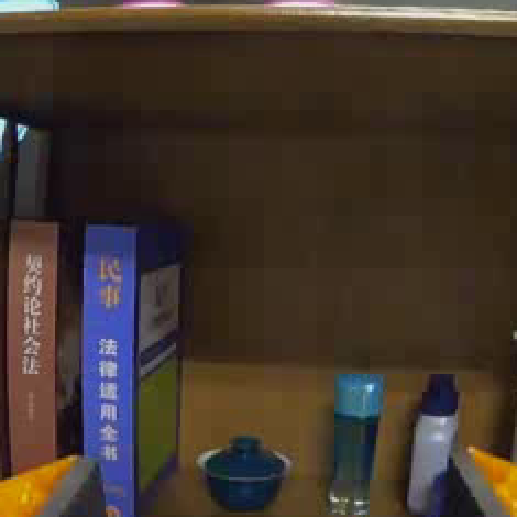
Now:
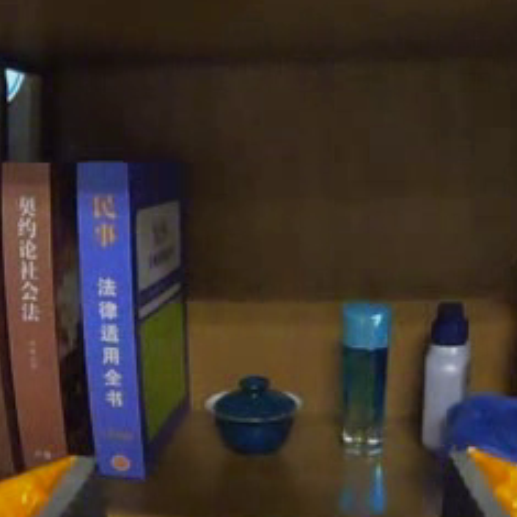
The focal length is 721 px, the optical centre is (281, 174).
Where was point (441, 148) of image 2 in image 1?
[439, 221]
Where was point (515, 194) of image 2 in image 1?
[511, 271]
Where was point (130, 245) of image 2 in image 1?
[133, 307]
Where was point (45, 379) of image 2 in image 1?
[41, 431]
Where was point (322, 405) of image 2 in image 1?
[311, 467]
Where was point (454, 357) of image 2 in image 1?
[442, 426]
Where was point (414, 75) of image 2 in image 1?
[417, 149]
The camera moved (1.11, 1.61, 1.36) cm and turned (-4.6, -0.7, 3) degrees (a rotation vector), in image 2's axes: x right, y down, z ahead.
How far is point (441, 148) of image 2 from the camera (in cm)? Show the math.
In image 1: (439, 221)
Lens distortion: too large to triangulate
Estimated depth ≈ 62.2 cm
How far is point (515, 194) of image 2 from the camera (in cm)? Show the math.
In image 1: (511, 271)
Lens distortion: too large to triangulate
Estimated depth ≈ 61.5 cm
